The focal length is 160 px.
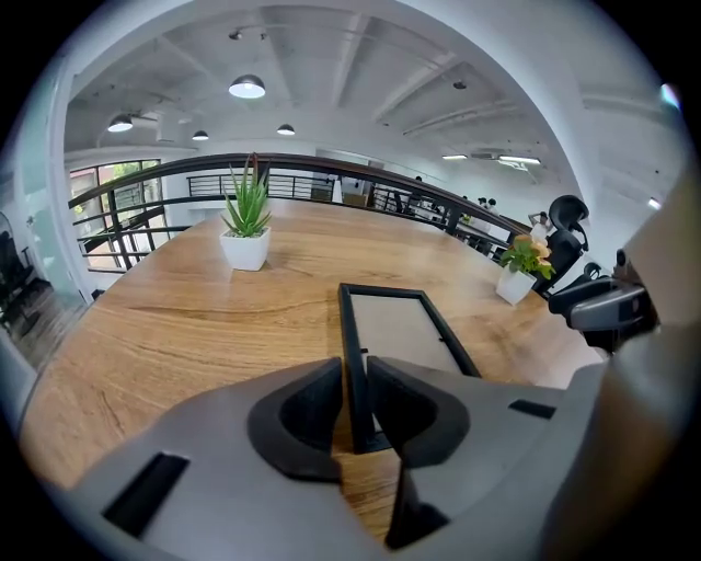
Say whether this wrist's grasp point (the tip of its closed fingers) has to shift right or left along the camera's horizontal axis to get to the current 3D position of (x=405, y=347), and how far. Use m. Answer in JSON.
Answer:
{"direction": "right", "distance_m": 0.041}

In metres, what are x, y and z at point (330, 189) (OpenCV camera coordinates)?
(-0.720, -3.187, 5.420)

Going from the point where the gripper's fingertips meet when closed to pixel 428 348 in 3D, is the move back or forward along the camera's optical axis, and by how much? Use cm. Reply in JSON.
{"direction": "forward", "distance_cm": 3.1}

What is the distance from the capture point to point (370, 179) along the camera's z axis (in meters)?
0.828

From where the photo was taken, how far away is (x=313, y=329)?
14.1 centimetres

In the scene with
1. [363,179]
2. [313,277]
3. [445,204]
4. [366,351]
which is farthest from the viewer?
[445,204]

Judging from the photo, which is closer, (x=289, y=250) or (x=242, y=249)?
(x=242, y=249)

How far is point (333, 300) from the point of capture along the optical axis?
180 millimetres

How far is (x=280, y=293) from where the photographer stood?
172 mm

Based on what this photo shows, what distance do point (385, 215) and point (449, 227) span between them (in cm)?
62.6

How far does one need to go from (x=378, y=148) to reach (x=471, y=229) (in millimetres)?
4445

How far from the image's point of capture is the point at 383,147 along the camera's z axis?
15.169 feet

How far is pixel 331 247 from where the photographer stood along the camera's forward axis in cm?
30.6

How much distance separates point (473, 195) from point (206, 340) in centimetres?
630.3

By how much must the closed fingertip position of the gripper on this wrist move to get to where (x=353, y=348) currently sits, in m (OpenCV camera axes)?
(-0.006, 0.004, 0.019)

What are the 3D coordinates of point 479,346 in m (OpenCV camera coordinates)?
(0.148, 0.078, 0.154)

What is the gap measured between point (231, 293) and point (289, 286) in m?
0.064

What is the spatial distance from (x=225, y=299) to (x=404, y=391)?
0.175 m

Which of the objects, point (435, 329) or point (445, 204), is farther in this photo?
point (445, 204)

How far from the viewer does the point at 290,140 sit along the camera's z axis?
164.83 inches

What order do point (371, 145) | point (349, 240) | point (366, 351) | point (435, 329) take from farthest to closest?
point (371, 145) > point (349, 240) > point (435, 329) > point (366, 351)

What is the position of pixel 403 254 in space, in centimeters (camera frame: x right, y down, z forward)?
(11.6, -5.3, 35.1)

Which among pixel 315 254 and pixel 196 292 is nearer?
pixel 196 292

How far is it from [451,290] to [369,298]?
6.48 inches

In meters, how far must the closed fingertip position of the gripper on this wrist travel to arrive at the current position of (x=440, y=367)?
0.077

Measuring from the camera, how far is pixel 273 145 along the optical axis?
4068 mm

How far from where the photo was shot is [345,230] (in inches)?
16.55
